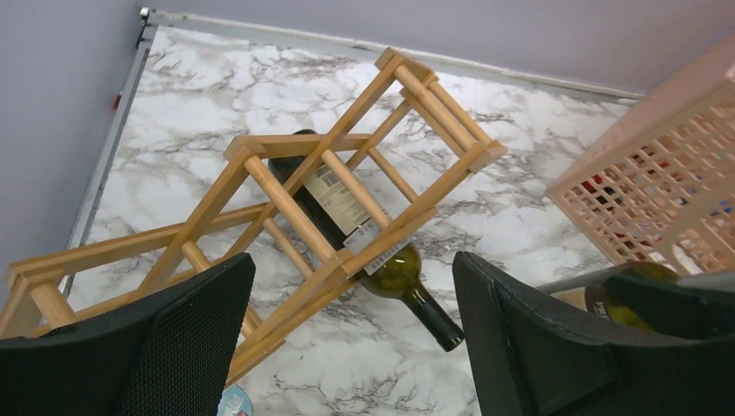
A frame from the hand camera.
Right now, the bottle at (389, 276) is 255 millimetres from the gripper tips.
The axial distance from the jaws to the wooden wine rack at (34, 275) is 35 millimetres.
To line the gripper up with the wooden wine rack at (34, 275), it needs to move 195 millimetres to the left.
